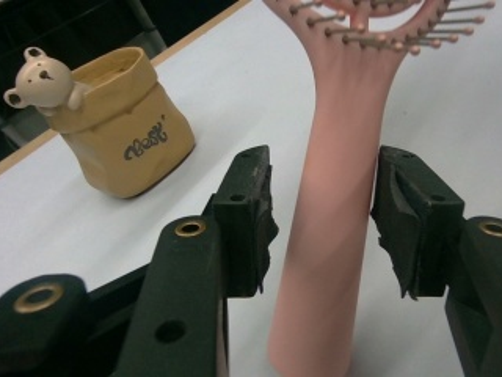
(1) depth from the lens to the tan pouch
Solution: 221 mm
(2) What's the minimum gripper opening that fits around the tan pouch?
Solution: 71 mm
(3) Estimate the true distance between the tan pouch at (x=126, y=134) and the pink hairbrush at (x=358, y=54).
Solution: 184 mm
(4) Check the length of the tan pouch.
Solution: 100 mm
